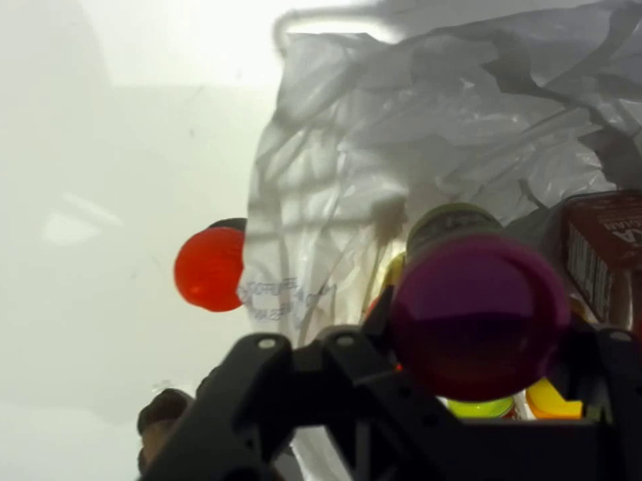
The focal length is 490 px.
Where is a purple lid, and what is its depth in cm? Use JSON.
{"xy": [478, 314], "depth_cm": 14.0}
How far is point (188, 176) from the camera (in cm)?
26.2
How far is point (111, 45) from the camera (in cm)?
23.4
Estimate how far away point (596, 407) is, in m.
0.120
